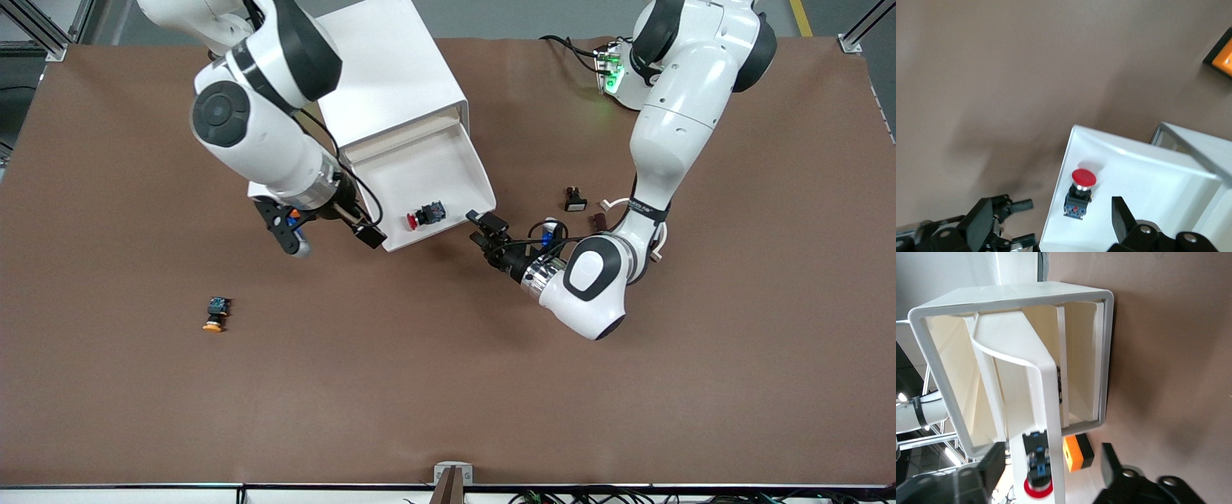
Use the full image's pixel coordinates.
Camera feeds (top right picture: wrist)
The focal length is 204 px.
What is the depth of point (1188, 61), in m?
0.40
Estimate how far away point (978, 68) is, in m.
0.43
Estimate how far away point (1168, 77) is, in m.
0.41
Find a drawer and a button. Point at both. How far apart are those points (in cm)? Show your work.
Drawer: pixel (1148, 178), depth ≈ 32.6 cm
Button: pixel (1080, 193), depth ≈ 31.6 cm
Difference across the image ≈ 11.3 cm
Depth difference = 32.6 − 31.6 = 1.0 cm
Straight-line distance = √(difference across the image² + depth difference²) = √(11.3² + 1.0²) = 11.3 cm
